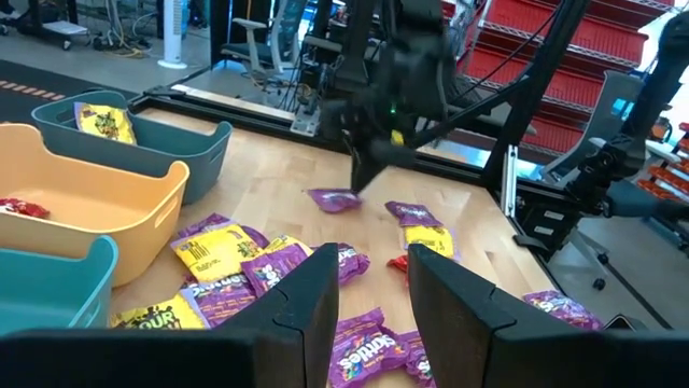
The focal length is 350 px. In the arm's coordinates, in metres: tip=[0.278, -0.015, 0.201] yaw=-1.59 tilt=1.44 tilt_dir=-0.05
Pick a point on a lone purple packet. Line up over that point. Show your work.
Lone purple packet: pixel (335, 199)
Where the gripper would land: below the picture
Error right in the picture ≈ 0.014 m
Error up in the picture ≈ 0.403 m
Picture right, in the arm's axes = (cos(yaw), sin(yaw)) = (cos(-1.59), sin(-1.59)) = (-0.019, -1.000)
Picture up, in the arm's axes = (-sin(yaw), cos(yaw)) = (1.000, -0.019)
Move = error right × picture right + error up × picture up = 0.014 × (-0.019, -1.000) + 0.403 × (1.000, -0.019) = (0.403, -0.022) m
Goal = tip + move = (0.278, -0.015) + (0.403, -0.022) = (0.681, -0.037) m
Distance to move = √(0.403² + (-0.022)²) = 0.404 m
Lined up before moving (within 0.02 m)? 0.404 ≥ 0.02, so no
